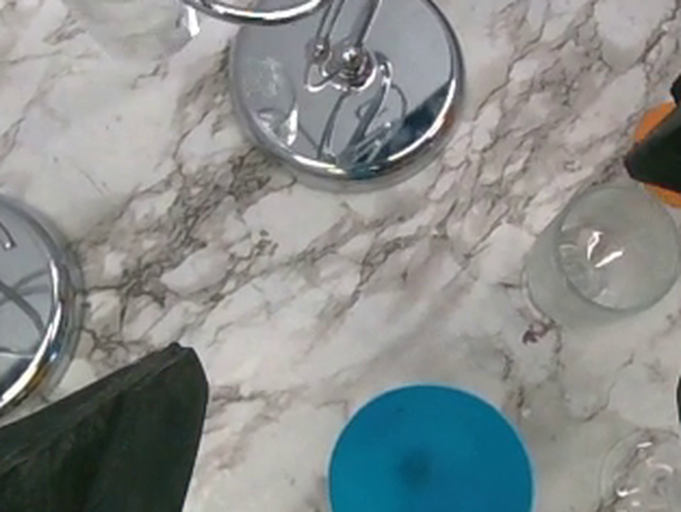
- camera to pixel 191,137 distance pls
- Approximately 21.4in.
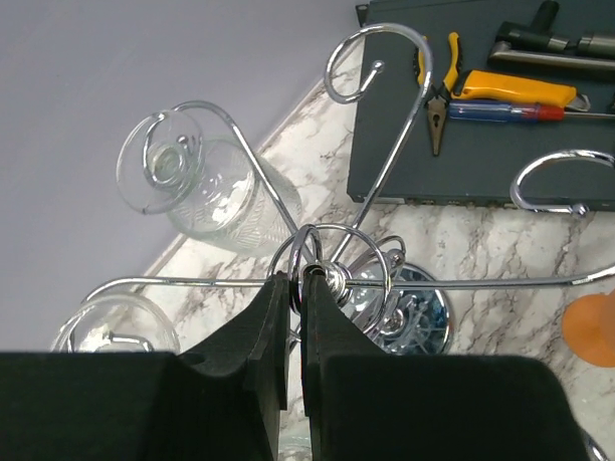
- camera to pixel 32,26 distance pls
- Approximately 12.6in.
